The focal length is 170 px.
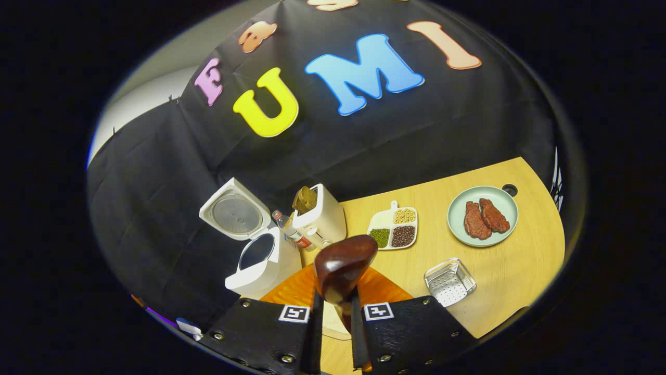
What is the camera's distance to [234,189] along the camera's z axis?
469 mm

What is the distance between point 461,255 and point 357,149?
1.767ft

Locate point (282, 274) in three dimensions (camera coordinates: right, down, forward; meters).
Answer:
(-0.142, 0.262, 0.394)

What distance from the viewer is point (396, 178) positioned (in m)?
0.655

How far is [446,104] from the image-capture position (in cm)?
39.0

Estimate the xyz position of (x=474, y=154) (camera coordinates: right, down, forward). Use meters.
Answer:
(0.522, -0.153, 0.444)

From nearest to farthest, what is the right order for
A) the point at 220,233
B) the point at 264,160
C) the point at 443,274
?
1. the point at 443,274
2. the point at 264,160
3. the point at 220,233

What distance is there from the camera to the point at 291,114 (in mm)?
600

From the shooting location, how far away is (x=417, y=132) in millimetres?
503

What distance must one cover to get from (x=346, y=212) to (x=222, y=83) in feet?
3.174

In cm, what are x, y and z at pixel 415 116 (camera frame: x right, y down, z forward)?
(27.5, -28.6, 46.8)

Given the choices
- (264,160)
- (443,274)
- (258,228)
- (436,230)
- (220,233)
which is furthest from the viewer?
(220,233)

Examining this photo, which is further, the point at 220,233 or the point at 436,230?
the point at 220,233

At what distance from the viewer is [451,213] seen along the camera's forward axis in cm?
36.6

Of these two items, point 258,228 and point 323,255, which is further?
point 258,228

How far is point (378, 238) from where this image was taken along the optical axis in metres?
0.460

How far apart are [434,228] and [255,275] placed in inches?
19.36

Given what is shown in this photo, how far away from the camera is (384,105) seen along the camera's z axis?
0.487 metres

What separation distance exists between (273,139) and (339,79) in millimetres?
414

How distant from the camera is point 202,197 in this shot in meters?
0.991

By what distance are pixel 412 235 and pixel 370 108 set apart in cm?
48.0

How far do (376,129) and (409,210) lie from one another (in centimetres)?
33.3
